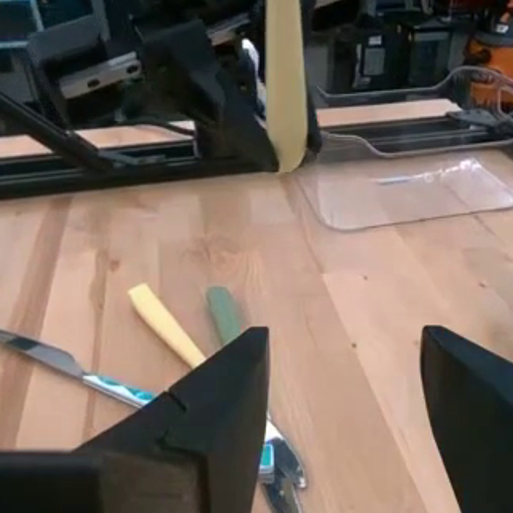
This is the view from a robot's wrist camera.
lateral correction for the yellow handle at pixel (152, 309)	left
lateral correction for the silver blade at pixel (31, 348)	left
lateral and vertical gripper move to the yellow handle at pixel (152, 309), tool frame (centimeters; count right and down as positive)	(-12, 12)
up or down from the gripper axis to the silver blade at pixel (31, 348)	down
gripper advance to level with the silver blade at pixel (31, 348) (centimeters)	23
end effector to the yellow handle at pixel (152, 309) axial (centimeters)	26
